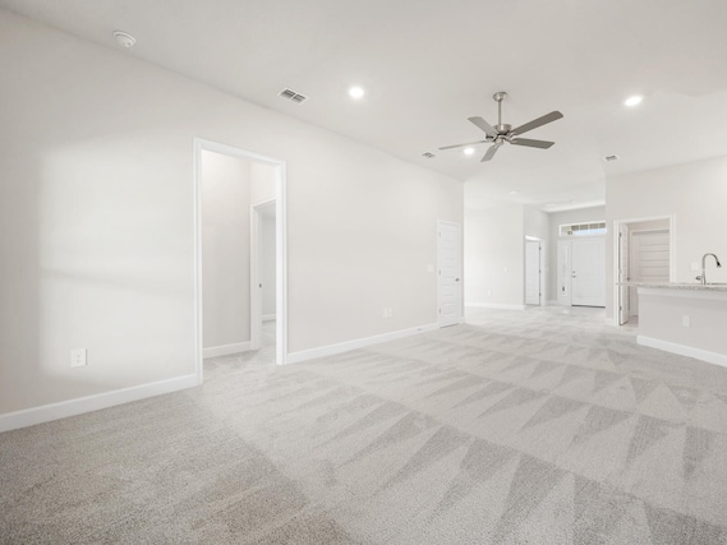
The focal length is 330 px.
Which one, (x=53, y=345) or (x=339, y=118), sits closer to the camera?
(x=53, y=345)

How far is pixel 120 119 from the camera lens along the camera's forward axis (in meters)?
3.03

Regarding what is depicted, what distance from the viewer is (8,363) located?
2571mm

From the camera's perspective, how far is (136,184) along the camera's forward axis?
10.1 ft

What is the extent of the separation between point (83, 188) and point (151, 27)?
1.40m

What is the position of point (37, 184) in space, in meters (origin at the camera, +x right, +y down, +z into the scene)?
(-2.47, -0.67, 2.68)

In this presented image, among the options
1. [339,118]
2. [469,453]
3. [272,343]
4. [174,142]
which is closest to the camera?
[469,453]

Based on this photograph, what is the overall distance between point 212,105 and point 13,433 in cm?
320

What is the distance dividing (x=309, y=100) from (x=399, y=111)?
106 cm

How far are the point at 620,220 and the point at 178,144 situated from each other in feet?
24.8

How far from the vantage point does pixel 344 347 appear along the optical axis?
184 inches

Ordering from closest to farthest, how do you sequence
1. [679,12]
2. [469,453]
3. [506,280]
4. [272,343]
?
1. [469,453]
2. [679,12]
3. [272,343]
4. [506,280]

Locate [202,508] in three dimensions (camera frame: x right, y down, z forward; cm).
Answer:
(-76, 112, 163)

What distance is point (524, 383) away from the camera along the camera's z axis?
3.20 metres

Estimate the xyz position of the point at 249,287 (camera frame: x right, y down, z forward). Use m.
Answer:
(-1.68, 0.23, 5.10)

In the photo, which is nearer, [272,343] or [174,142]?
[174,142]

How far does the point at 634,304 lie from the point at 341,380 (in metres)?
7.99

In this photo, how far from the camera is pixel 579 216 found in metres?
10.2

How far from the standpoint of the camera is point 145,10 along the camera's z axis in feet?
8.42

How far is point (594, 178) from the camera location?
21.9 ft

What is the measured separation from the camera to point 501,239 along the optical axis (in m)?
9.81

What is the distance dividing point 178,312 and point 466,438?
2772 mm

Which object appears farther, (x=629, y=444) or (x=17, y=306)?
(x=17, y=306)
